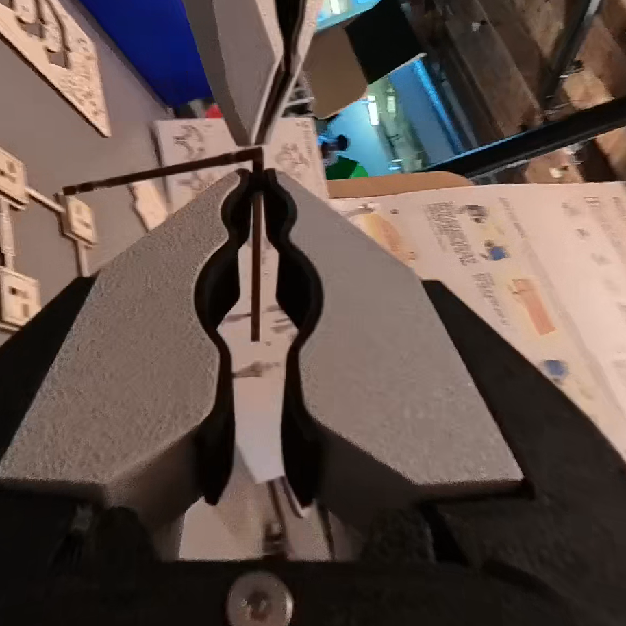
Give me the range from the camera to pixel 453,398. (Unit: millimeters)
79
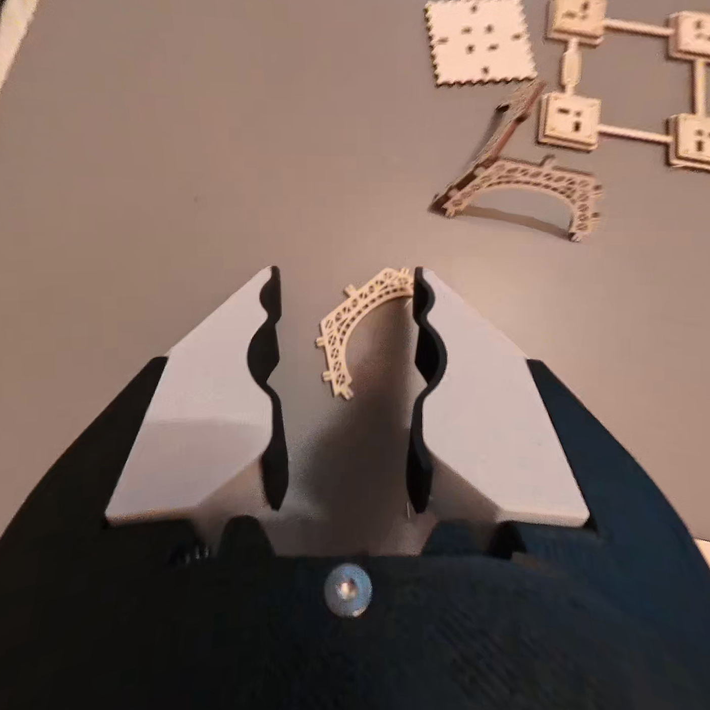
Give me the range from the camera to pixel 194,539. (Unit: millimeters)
67
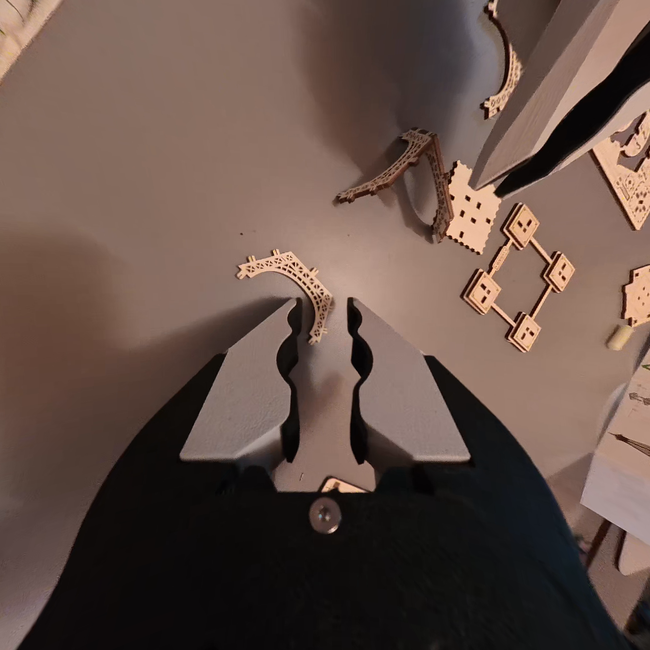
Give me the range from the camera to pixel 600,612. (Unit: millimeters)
42
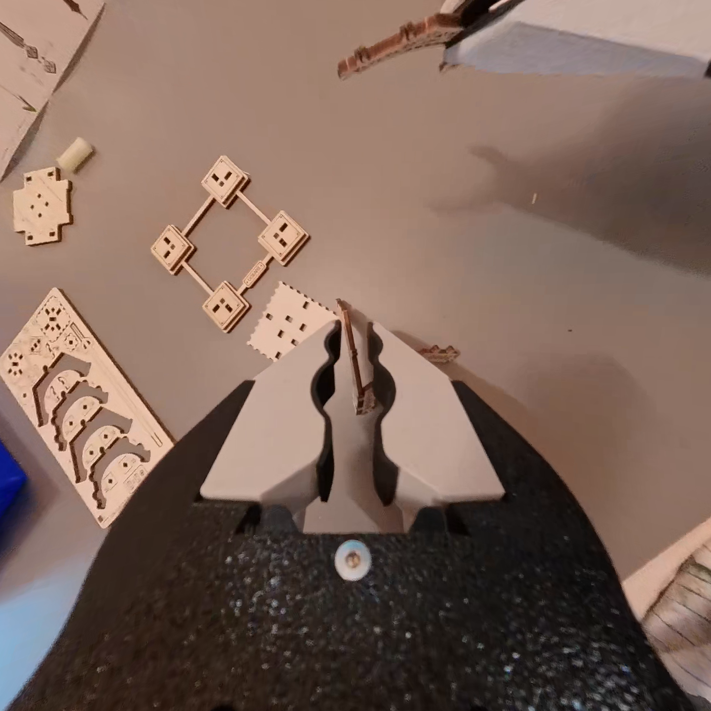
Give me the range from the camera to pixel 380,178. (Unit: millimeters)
177
